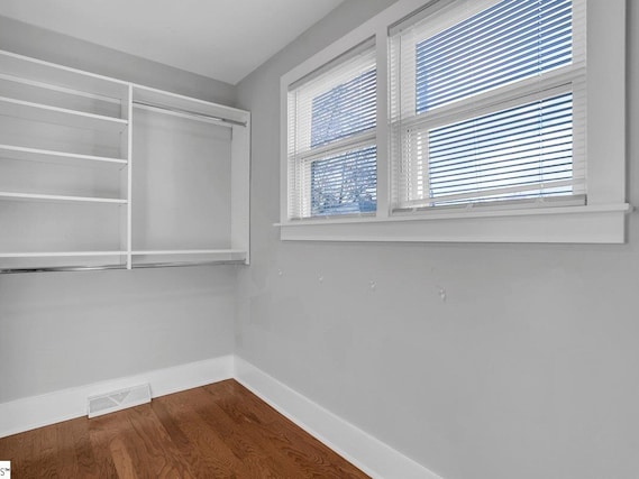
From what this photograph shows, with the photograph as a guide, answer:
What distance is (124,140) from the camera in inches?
92.3

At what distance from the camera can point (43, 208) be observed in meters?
2.24

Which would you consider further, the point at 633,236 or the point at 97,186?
the point at 97,186

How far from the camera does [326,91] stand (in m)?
2.19

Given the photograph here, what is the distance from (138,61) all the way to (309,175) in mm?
1570

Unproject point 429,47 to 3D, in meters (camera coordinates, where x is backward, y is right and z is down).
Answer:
(-1.63, 0.49, -0.86)

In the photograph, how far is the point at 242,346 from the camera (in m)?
2.92

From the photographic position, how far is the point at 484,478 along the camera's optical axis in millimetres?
1382

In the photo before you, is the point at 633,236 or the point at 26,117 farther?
the point at 26,117

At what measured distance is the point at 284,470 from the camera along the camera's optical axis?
6.03 ft

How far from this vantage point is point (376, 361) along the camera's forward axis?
1.80 m

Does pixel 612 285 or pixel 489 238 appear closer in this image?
pixel 612 285

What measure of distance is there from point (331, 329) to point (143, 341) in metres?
1.49

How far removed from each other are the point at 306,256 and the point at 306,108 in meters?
0.95

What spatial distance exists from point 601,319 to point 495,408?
0.50 meters

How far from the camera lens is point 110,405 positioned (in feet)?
7.91

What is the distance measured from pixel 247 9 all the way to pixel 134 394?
2583 mm

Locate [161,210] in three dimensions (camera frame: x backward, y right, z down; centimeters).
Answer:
(-272, -119, -22)

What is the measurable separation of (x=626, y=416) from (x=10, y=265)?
2.94 metres

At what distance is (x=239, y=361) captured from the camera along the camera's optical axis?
293 cm

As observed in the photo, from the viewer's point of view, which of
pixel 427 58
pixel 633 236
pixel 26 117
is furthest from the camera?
pixel 26 117

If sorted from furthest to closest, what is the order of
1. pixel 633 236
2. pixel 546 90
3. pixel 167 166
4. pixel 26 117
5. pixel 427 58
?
pixel 167 166
pixel 26 117
pixel 427 58
pixel 546 90
pixel 633 236

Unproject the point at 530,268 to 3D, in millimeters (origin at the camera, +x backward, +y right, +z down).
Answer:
(-1259, 723, 100)
